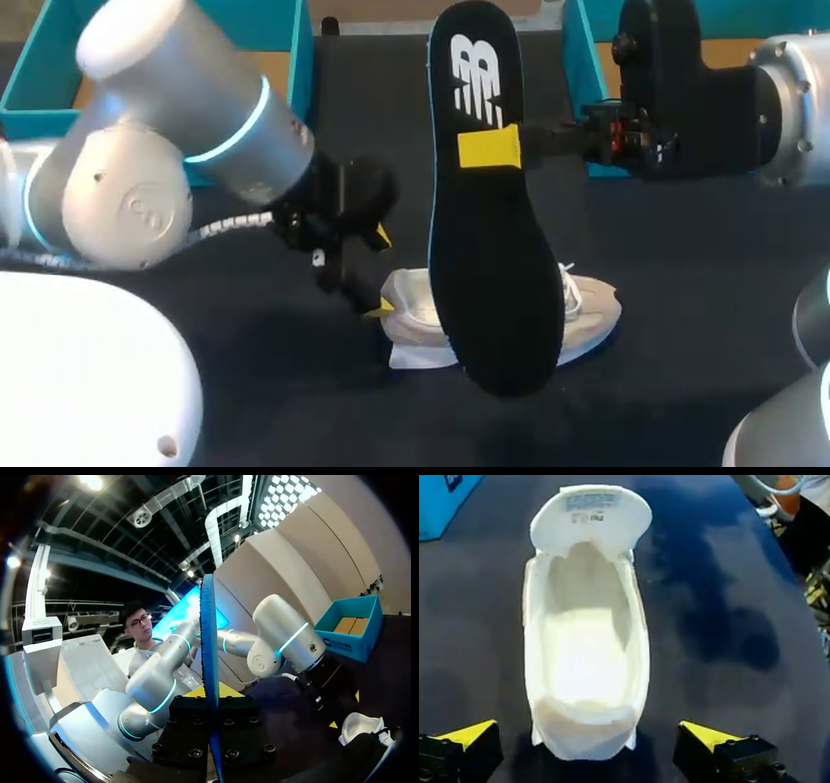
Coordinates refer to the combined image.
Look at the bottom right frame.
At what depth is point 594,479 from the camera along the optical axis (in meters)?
0.44

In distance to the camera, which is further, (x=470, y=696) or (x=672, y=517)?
(x=672, y=517)

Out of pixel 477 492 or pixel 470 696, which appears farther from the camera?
pixel 477 492

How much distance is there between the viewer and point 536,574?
0.14 m

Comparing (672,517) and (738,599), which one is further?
(672,517)

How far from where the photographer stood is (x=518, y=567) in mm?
299

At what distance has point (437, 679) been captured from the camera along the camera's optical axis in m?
0.21

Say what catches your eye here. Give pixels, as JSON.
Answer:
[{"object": "shoe", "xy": [583, 649]}]

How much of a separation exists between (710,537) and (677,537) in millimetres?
68

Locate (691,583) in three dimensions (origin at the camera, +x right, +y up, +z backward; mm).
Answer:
(92, 62, -330)

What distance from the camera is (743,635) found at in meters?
0.30

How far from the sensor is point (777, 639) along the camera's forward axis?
12.26 inches

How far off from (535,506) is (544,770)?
0.39 m

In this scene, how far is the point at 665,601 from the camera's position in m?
0.31

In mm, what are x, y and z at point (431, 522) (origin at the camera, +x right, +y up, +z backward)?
(-294, 171, -277)

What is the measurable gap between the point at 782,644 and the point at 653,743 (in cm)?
23.4

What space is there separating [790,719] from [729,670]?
116 mm

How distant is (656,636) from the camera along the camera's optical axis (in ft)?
0.92
